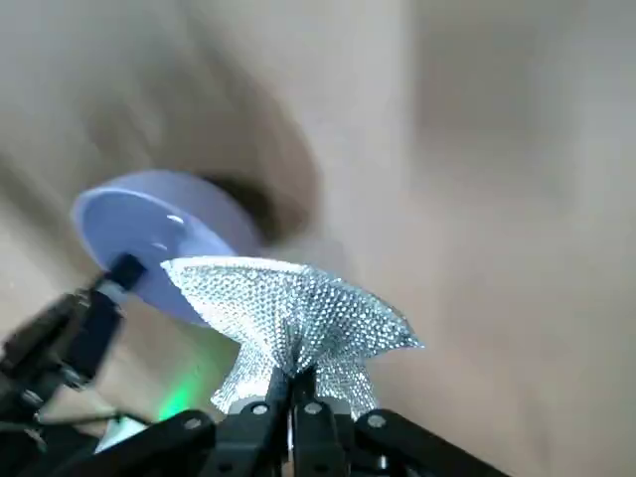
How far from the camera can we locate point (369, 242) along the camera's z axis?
268 millimetres

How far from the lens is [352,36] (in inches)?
7.14

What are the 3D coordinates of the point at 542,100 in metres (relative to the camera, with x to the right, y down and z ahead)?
(0.102, -0.064, 0.175)

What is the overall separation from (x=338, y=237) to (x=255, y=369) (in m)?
0.15

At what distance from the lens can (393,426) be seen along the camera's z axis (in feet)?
0.32

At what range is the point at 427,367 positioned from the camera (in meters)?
0.35

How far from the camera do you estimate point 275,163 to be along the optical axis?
246mm

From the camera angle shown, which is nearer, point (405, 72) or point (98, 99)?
point (405, 72)

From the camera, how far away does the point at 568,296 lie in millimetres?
246

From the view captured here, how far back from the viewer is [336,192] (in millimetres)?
247

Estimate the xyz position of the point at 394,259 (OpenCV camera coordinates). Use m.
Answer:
(0.053, 0.014, 0.272)

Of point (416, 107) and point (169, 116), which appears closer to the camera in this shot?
point (416, 107)

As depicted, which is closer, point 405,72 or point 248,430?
point 248,430

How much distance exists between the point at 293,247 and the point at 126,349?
0.39 metres

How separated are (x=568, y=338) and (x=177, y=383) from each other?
515 millimetres

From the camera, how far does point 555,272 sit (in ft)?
0.78

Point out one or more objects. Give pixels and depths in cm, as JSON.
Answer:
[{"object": "silver sponge cloth", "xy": [289, 308], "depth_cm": 12.5}]

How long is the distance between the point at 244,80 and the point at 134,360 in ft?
1.63
